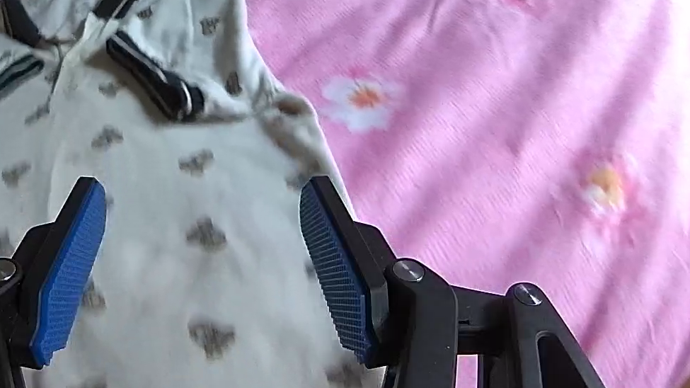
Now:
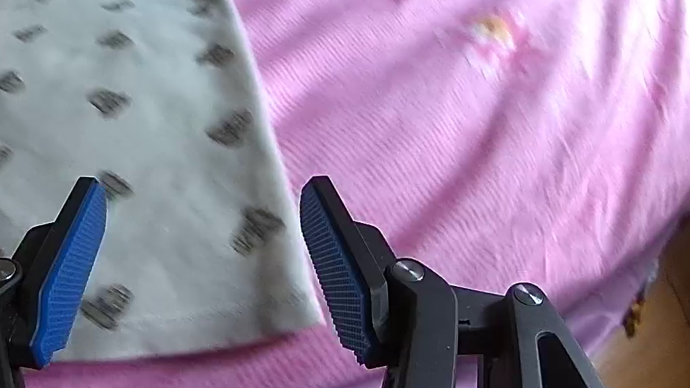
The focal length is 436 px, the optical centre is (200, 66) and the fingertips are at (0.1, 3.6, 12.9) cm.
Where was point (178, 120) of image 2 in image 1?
[293, 357]
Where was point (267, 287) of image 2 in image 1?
out of view
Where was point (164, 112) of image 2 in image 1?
[276, 348]
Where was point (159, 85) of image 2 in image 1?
[268, 313]
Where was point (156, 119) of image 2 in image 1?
[267, 356]
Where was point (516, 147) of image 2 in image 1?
[611, 346]
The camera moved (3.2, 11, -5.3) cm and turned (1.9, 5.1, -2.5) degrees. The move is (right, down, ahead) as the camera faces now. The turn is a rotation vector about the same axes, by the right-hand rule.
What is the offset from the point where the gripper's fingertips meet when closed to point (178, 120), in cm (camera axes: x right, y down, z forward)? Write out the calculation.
Match in image 1: (293, 357)
Lens distortion: too large to triangulate
Depth by eye ≈ 20.8 cm
Right of the camera = (x - centre x) * depth / focal length = (178 - 200) * 20.8 / 436 = -1.0 cm
Down from the camera = (y - centre y) * depth / focal length = (120 - 66) * 20.8 / 436 = 2.6 cm
Offset = (right, down, depth) - fingertips = (-1.0, 2.6, 20.8) - (0.1, 3.6, 12.9) = (-1.1, -1.0, 7.9) cm
If I closed now, would that point be between the fingertips? no
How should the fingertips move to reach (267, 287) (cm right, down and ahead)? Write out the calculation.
Match in image 1: out of view, so can't triangulate
Depth by eye ≈ 14.9 cm
Right of the camera ≈ 2.5 cm
Down from the camera ≈ 8.4 cm
Offset = (right, down, depth) - fingertips = (2.5, 8.4, 14.9) - (0.1, 3.6, 12.9) = (2.4, 4.8, 2.0) cm
If I closed now, would that point be between the fingertips? no
